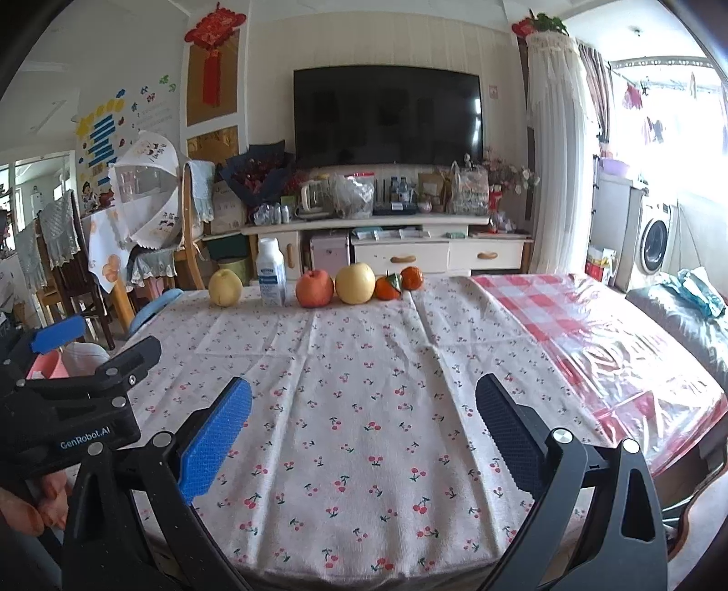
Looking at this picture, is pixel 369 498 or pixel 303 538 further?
pixel 369 498

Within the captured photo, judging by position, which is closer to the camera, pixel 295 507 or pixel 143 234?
pixel 295 507

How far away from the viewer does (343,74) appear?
1.306 metres

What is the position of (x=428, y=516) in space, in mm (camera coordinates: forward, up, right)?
(179, -179, 52)

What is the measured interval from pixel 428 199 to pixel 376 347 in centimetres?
144.5

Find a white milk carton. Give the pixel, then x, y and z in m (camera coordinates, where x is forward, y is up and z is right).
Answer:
[271,272], at (0.518, 0.056, -0.183)

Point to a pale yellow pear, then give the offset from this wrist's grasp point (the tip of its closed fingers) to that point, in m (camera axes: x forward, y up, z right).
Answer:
(225, 288), offset (0.405, 0.064, -0.295)

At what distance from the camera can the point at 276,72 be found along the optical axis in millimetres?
1295

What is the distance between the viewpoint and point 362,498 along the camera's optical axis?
200 mm

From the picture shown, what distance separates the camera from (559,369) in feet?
1.066

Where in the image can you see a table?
(364, 454)

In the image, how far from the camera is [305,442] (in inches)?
10.20

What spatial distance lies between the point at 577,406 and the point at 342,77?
188.8cm

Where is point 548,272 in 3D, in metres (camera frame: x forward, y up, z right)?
(1.542, 0.192, 1.188)

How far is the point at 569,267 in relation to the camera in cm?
147.9

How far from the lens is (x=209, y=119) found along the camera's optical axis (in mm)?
1381

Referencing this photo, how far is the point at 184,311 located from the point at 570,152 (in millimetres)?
2001

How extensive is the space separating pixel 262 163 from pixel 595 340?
5.713 feet

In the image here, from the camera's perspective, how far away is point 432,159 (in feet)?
5.188

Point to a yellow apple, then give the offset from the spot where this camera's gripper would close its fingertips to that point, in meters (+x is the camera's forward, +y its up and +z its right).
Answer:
(355, 283), offset (0.394, 0.070, -0.022)

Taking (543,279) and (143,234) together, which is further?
(143,234)

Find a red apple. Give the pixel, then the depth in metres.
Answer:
(314, 288), 0.514 metres
